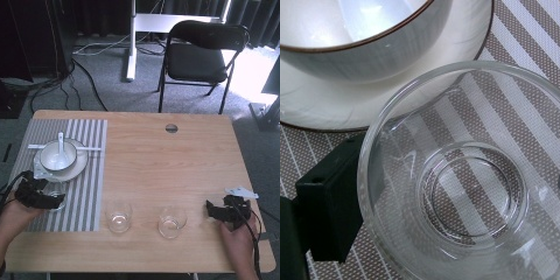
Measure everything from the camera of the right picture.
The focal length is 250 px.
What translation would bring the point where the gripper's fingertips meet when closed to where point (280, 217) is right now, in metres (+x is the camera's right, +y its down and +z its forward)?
(-0.056, 0.011, -0.047)

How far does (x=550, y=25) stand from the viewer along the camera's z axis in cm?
18.1

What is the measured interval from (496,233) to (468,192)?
0.028m

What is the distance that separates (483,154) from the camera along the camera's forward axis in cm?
15.0

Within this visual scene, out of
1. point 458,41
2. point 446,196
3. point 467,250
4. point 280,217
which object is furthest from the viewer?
point 458,41

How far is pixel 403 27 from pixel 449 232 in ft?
0.348

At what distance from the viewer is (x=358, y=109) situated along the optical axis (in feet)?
0.573

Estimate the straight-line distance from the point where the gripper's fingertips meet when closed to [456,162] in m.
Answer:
0.044

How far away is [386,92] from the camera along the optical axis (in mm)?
178

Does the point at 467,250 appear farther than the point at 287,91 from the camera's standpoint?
No

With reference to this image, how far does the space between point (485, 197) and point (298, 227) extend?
0.108 m

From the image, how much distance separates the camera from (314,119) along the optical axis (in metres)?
0.165

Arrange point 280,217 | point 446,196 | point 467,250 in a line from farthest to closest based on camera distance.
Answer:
point 446,196 → point 467,250 → point 280,217

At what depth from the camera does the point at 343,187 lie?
2.99 inches

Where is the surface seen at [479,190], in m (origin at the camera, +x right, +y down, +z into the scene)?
(0.036, 0.031, 0.149)

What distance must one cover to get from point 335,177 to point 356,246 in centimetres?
10.0

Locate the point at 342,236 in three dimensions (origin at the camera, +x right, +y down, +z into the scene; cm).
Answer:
(-2.2, 2.7, 7.5)

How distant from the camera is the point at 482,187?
0.490 feet

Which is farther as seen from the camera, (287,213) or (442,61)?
(442,61)

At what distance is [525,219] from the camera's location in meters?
0.125

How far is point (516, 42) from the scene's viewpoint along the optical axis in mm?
181

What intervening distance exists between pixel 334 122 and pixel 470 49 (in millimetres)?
98

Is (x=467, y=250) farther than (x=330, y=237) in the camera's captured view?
Yes

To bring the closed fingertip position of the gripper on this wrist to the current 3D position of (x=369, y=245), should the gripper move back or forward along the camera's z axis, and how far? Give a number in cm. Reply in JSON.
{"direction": "forward", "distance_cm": 4.2}

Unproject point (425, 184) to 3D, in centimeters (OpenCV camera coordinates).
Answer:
(0.4, 2.6, 14.8)

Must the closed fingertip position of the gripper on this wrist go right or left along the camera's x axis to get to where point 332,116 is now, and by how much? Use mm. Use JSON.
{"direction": "left", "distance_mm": 79}

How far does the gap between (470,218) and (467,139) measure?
0.151 ft
